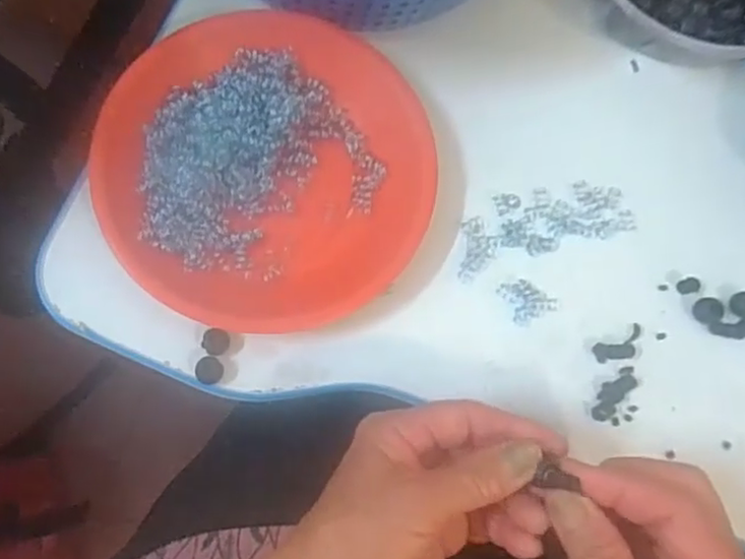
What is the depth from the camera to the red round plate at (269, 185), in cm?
38.5
